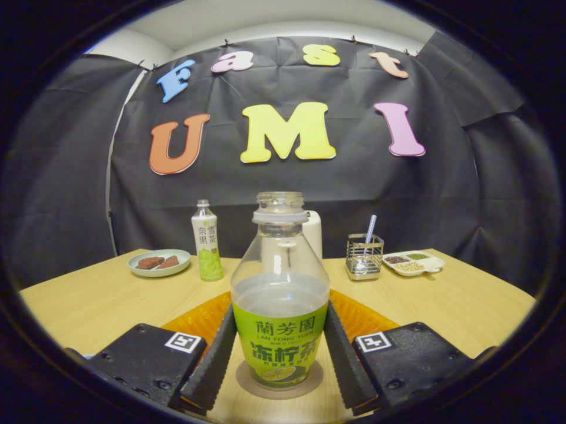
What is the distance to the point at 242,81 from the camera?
619mm

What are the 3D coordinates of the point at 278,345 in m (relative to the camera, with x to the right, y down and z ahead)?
(-0.003, 0.094, 0.088)

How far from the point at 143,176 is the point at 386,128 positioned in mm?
1010

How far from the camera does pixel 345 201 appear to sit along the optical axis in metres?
0.590

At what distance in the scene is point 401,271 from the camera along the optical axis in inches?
13.82

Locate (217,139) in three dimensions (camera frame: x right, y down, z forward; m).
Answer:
(-0.240, -0.307, 0.626)

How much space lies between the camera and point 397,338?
5.8 centimetres

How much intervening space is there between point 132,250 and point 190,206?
0.419 metres

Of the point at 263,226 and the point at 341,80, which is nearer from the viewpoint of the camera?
the point at 263,226

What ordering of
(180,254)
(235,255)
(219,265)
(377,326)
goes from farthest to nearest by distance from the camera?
(235,255)
(180,254)
(219,265)
(377,326)

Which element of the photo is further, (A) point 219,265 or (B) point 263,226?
(A) point 219,265

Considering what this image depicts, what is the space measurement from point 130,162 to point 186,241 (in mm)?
540

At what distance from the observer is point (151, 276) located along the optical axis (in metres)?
0.369

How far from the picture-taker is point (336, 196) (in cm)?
59.3

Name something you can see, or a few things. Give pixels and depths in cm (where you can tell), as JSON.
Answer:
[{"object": "striped straw", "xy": [371, 228]}, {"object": "pale wooden table", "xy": [88, 300]}, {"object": "orange ribbed mat", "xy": [365, 315], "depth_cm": 9.4}, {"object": "white cup", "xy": [315, 233]}, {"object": "round brown coaster", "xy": [312, 380]}]

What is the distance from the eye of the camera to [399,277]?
1.132 ft

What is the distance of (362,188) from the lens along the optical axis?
0.584 meters

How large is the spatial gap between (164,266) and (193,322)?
456 mm
